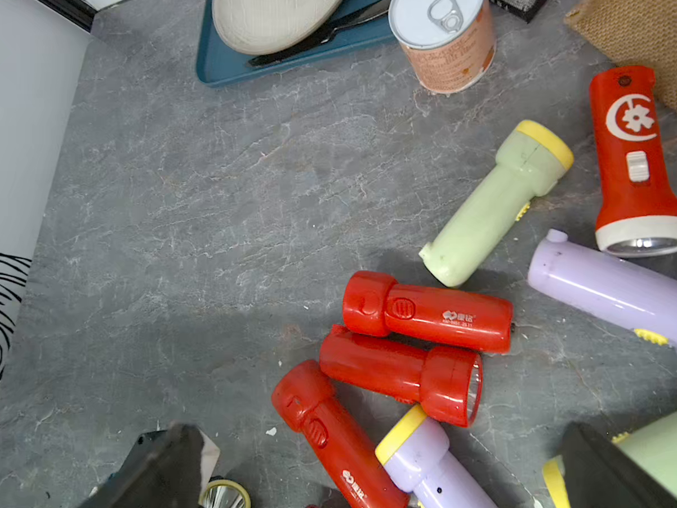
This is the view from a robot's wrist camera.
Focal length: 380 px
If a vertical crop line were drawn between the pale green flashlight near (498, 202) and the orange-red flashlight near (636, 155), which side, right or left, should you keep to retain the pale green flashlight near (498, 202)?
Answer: left
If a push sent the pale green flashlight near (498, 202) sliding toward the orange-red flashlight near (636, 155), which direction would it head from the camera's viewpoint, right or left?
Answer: right
